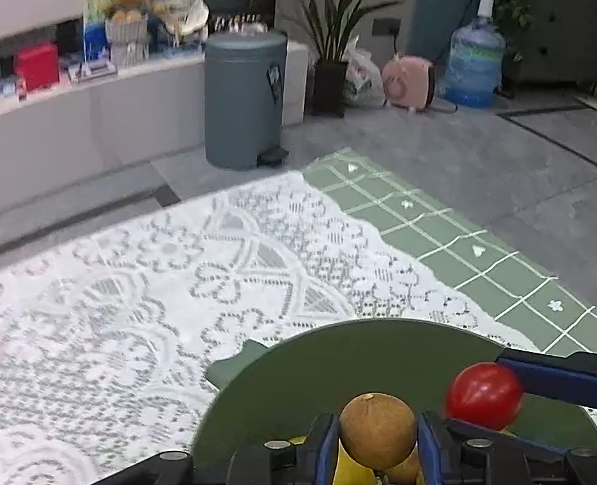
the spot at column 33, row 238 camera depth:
1.21 m.
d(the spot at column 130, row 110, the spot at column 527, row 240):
1.26 m.
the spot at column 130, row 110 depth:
1.41 m.
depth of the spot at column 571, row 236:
1.28 m.
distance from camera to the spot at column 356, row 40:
1.91 m.
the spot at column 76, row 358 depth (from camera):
0.33 m.
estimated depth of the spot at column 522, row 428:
0.23 m.
